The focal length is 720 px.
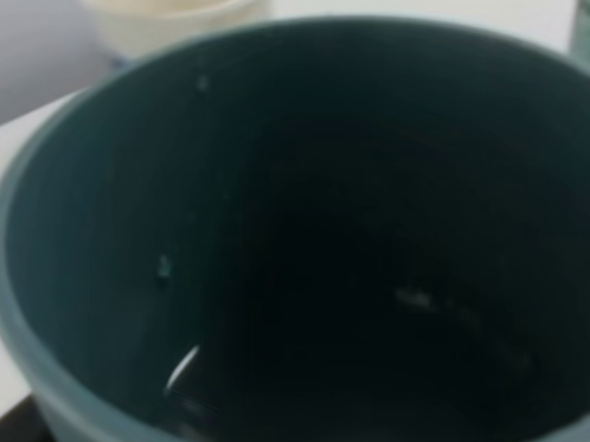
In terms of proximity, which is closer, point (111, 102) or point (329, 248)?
point (111, 102)

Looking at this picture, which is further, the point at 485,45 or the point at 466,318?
the point at 466,318

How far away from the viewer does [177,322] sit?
14.3 centimetres

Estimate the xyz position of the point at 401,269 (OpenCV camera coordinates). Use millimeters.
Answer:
(23, 10, 153)

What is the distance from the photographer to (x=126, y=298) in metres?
0.126

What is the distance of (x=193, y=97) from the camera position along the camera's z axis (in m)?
0.124

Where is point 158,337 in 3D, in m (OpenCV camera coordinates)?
(-0.026, 0.022, 0.137)

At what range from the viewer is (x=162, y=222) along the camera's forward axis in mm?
131

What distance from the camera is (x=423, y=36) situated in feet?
0.404

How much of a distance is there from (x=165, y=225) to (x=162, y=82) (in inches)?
1.08

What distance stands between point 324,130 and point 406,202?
0.074 feet

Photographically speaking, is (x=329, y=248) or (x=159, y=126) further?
(x=329, y=248)

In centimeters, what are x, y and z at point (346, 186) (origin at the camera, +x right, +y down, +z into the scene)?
(1.0, -0.7, 14.5)

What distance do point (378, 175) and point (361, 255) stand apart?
0.020 meters

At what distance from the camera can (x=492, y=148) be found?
12.7cm

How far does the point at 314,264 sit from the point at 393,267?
0.017m

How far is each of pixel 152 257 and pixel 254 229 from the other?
0.025m

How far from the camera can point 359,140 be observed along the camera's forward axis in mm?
138

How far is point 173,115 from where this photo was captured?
0.404 feet

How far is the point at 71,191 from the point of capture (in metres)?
0.106

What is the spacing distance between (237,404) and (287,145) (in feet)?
0.179
